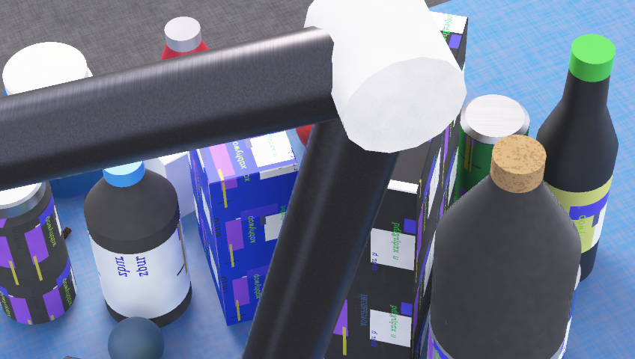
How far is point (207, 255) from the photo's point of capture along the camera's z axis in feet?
3.591

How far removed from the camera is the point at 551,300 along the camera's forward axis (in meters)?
0.796

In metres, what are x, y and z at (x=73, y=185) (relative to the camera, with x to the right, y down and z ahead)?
(-0.206, 0.005, 1.138)

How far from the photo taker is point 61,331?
1.063 meters

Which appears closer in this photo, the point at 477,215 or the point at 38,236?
the point at 477,215

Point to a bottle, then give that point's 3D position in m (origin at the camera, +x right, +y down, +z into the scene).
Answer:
[138, 244], at (-0.130, 0.048, 0.983)

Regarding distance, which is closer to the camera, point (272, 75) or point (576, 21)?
point (272, 75)

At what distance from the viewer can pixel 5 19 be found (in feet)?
7.510

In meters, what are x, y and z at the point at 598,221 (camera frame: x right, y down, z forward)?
(0.215, 0.032, 1.032)

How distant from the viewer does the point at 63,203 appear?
115.2 cm

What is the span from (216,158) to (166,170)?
0.473 feet

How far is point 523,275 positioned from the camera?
780mm

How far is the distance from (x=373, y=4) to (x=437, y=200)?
361mm

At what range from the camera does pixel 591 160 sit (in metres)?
0.973

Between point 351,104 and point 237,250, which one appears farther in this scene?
point 237,250

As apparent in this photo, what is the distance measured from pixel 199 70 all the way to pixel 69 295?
48.1 centimetres

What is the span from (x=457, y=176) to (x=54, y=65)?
1.099ft

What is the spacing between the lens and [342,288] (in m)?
0.716
